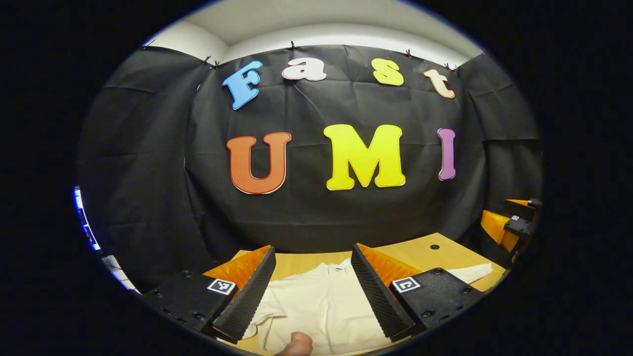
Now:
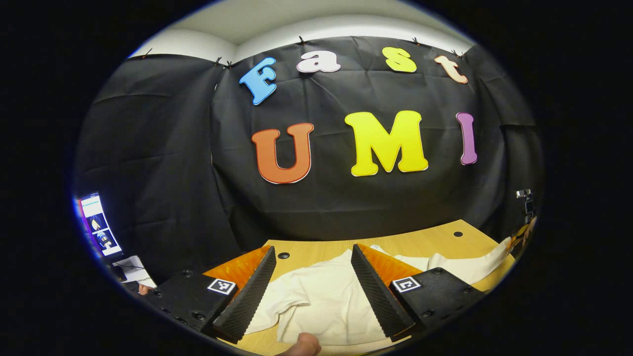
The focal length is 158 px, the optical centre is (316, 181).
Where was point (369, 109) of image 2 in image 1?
[350, 121]
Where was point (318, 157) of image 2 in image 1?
[293, 168]
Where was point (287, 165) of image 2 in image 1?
[261, 175]
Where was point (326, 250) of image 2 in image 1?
[299, 263]
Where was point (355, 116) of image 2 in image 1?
[335, 129]
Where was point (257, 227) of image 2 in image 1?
[228, 237]
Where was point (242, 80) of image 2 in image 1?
[225, 82]
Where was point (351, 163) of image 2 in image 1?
[327, 177]
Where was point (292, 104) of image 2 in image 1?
[272, 111]
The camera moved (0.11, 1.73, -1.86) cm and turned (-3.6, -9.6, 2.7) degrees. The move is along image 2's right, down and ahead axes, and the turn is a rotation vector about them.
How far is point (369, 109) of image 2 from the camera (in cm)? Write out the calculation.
Match in image 1: (350, 121)
Lens distortion: too large to triangulate
Estimated depth ≈ 57.2 cm
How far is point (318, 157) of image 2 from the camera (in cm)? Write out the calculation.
Match in image 1: (293, 168)
Lens distortion: small
Without the rotation = (293, 168) rotated by (3.6, 9.6, -2.7) degrees = (319, 159)
Disparity in y = 159 - 157 = 2 px, too small to triangulate
Estimated depth ≈ 65.6 cm
